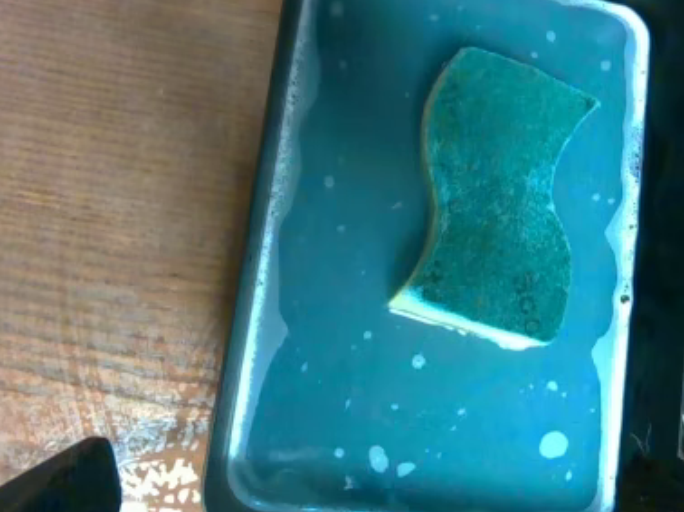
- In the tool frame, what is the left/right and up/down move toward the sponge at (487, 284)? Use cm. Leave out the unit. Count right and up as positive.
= 4.9, -4.2
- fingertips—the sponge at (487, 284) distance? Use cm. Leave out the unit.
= 15.6
